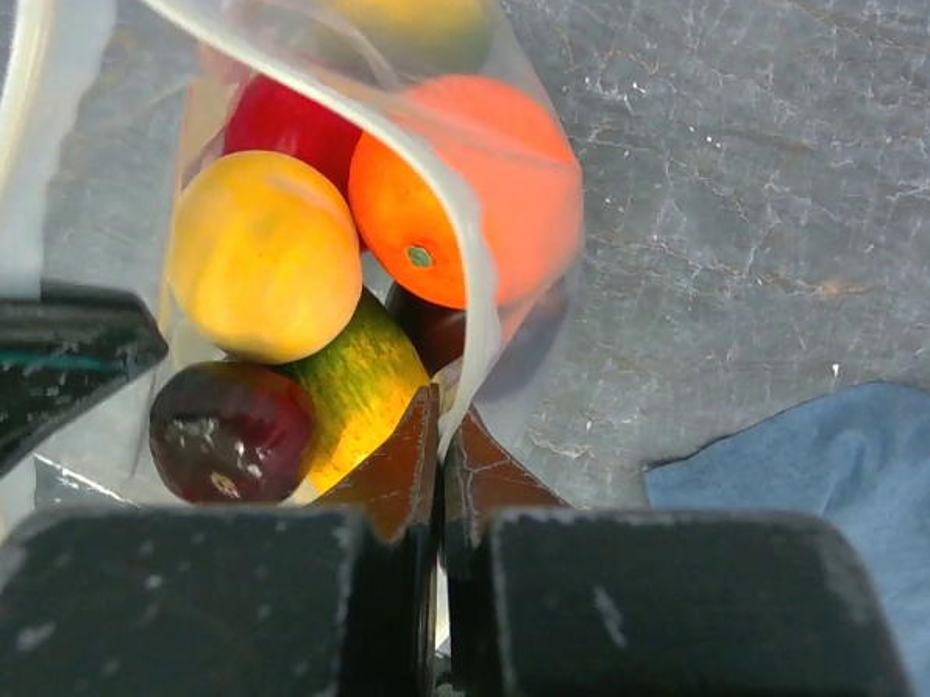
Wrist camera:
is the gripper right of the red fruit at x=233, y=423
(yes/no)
Yes
